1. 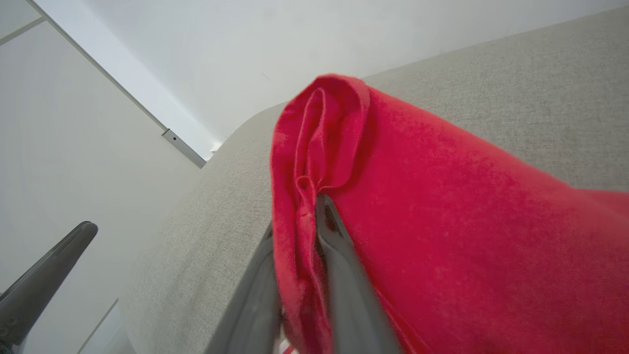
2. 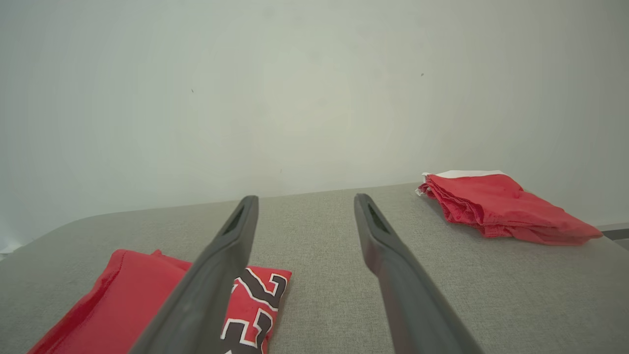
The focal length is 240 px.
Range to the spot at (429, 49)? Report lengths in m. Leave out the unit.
0.554
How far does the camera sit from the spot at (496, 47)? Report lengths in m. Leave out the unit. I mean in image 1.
0.238
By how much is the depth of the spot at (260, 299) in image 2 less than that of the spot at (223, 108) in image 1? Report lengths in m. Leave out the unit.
0.669
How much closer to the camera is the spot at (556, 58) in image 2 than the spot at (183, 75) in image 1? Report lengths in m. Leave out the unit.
0.309
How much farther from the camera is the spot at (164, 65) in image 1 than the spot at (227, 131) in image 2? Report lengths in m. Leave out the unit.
0.180
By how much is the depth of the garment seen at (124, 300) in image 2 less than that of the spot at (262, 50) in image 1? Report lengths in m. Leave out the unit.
0.397
